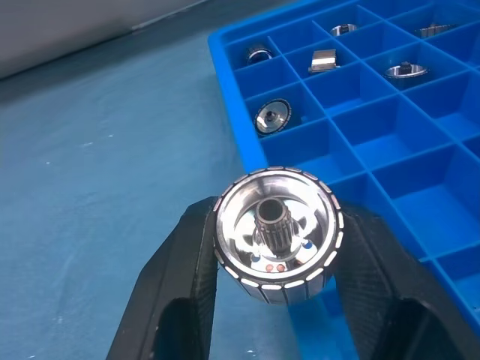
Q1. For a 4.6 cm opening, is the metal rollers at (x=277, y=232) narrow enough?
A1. Yes

